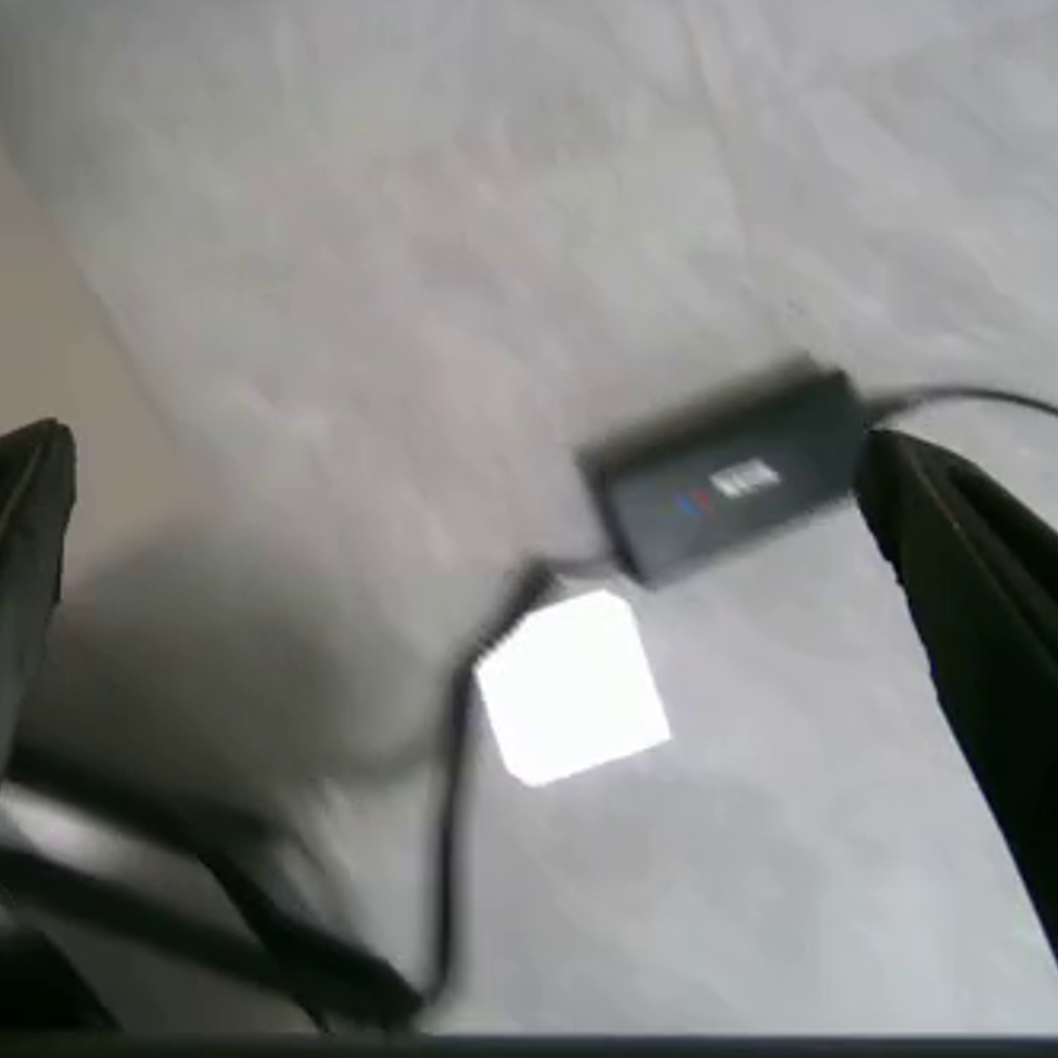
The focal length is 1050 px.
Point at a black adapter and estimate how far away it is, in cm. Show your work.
Pixel: (737, 466)
Endpoints: (607, 523), (867, 412)
Apparent size = √((867 − 607)² + (523 − 412)²) = 283 px
Physical size ≈ 20.7 cm
Depth = focal length × physical size ÷ apparent size = 1050 × 20.7 ÷ 283 = 76.8 cm
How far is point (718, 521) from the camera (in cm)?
74.2
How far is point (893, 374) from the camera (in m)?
0.766
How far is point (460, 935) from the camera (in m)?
0.814
